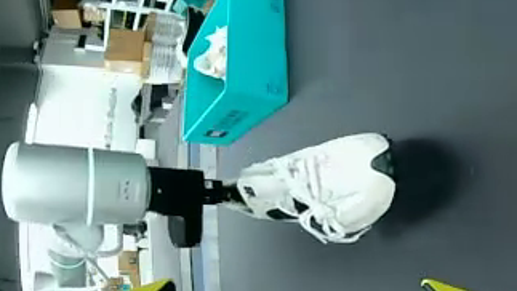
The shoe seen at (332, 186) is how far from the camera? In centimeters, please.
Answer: Roughly 33.9 centimeters from the viewpoint.
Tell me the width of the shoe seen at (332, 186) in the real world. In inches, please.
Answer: It's about 4.2 inches across.
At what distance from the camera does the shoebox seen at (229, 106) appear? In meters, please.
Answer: Roughly 0.692 meters.
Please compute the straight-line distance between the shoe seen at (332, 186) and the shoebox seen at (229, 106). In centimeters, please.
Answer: Best guess: 42.1 centimeters.
